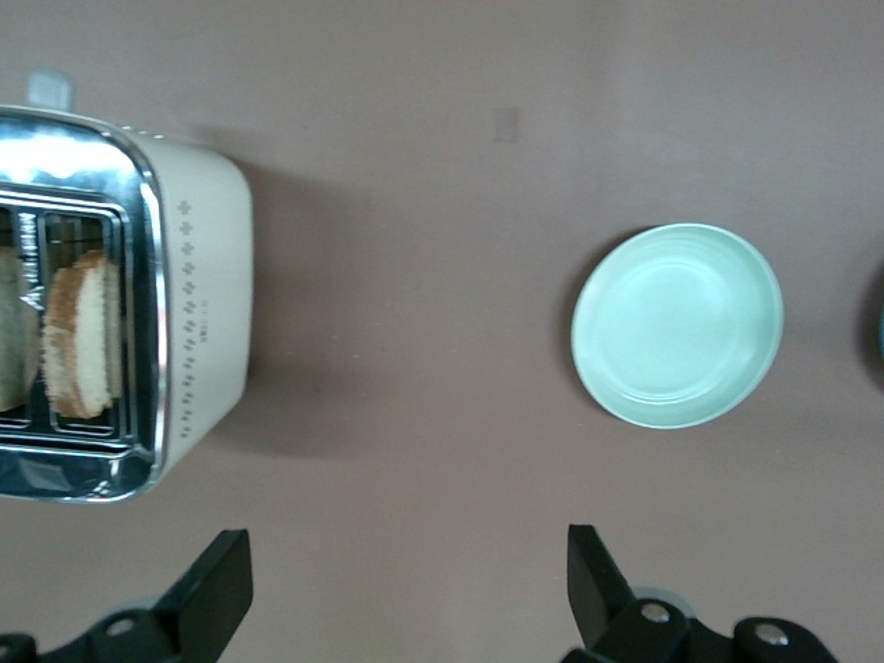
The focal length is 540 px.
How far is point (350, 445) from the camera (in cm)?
54.4
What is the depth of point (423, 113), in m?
0.472
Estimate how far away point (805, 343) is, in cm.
53.2
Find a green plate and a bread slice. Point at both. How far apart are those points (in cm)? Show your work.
Green plate: at (677, 328), depth: about 51.7 cm
Bread slice: at (80, 330), depth: about 29.5 cm
Gap in the image plane: about 42.7 cm
Depth gap = 51.7 - 29.5 = 22.2 cm
Straight-line distance = sqrt(gap in the image plane^2 + depth gap^2) = sqrt(42.7^2 + 22.2^2) = 48.1 cm
